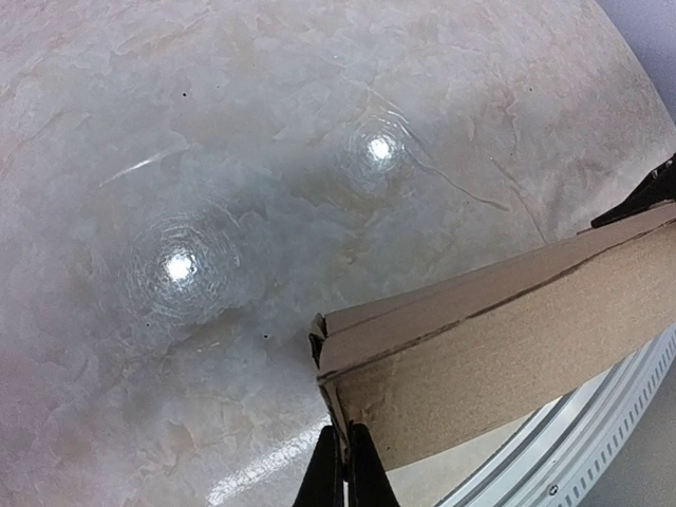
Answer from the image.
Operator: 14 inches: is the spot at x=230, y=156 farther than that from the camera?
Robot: No.
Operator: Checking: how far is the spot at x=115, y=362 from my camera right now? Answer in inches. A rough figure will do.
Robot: The depth is 7 inches.
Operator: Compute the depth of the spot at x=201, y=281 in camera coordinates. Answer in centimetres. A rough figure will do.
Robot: I'd estimate 20 centimetres.
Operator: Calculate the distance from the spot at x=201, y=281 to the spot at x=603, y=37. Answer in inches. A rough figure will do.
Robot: Around 23 inches, point to point.
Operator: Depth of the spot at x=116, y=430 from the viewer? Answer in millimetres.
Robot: Looks like 172 millimetres.
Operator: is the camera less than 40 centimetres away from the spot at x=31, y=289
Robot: Yes.
